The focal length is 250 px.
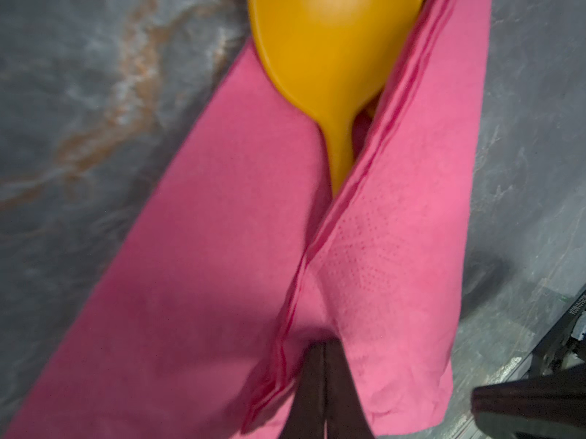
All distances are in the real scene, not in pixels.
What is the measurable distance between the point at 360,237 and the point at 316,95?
0.040m

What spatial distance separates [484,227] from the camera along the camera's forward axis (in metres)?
0.128

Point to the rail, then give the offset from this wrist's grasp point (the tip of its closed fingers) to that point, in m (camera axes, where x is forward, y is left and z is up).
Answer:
[581, 308], offset (0.167, -0.339, -0.052)

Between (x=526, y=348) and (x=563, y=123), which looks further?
(x=526, y=348)

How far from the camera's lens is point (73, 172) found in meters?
0.056

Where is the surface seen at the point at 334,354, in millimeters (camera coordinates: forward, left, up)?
(81, -14, -42)

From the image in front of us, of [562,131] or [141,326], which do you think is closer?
[141,326]

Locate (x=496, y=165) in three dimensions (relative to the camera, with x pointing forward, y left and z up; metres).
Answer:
(0.117, -0.106, 0.027)

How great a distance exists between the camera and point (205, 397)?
7.8cm

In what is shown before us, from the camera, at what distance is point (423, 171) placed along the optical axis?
7.0cm

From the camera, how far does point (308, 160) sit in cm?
7.1

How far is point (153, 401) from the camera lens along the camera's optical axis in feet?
0.234

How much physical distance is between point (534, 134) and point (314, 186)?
14.6 centimetres

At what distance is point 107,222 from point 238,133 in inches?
1.37

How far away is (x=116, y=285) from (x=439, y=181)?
91mm

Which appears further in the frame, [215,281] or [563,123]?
[563,123]

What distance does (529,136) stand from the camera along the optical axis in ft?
0.405

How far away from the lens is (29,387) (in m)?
0.064
